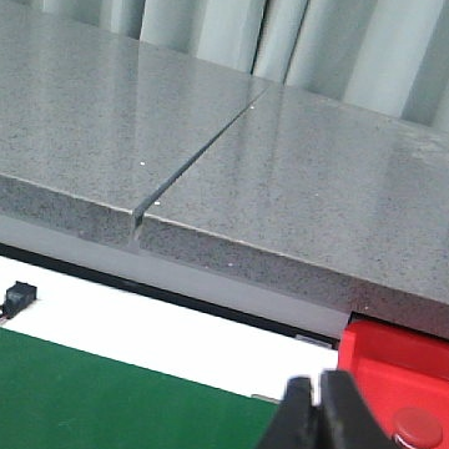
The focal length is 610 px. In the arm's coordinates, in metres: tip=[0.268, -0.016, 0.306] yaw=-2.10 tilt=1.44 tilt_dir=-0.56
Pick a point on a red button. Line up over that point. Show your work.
Red button: pixel (419, 429)
Where the gripper would land: below the image
Offset right in the image ≈ 0.120 m
Offset up in the image ≈ 0.252 m
Image right, in the arm's axes = (cos(yaw), sin(yaw)) = (cos(-2.10), sin(-2.10)) = (-0.505, -0.863)
Image up, in the arm's axes = (-sin(yaw), cos(yaw)) = (0.863, -0.505)
Move = offset right × image right + offset up × image up = 0.120 × (-0.505, -0.863) + 0.252 × (0.863, -0.505) = (0.157, -0.231) m
New position = tip + move = (0.268, -0.016) + (0.157, -0.231) = (0.425, -0.247) m
Distance to move = √(0.157² + (-0.231)²) = 0.279 m
Lined up to begin with (within 0.02 m)? 0.279 ≥ 0.02, so no
